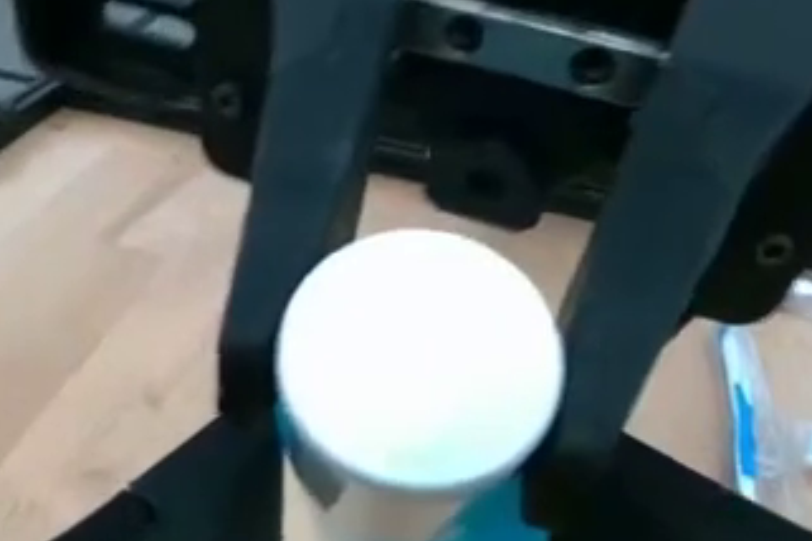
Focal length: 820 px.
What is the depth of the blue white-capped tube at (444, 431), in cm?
6.5
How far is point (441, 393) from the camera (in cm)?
6.7
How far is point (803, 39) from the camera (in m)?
0.092
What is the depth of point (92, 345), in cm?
40.3
